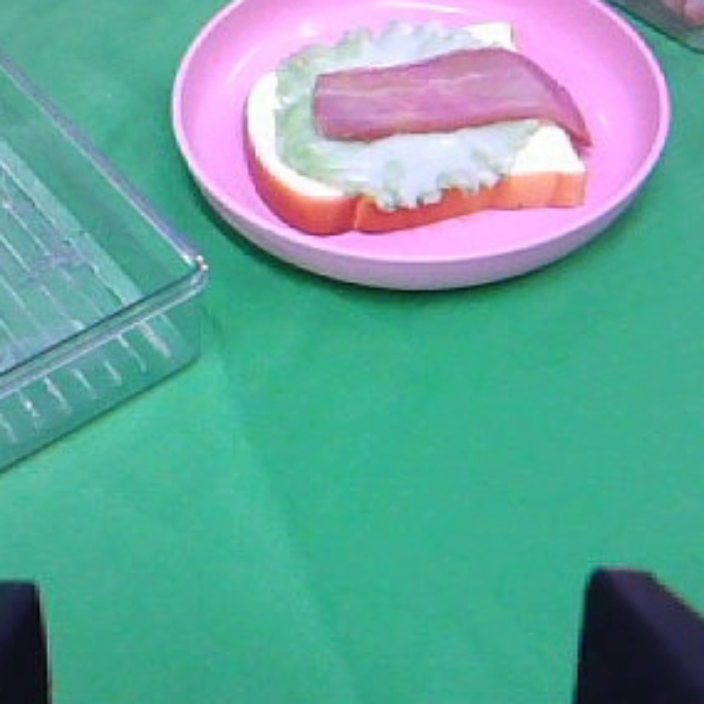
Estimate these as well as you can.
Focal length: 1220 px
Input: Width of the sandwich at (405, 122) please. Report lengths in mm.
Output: roughly 141 mm
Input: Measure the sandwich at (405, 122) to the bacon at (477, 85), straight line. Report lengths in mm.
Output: roughly 36 mm
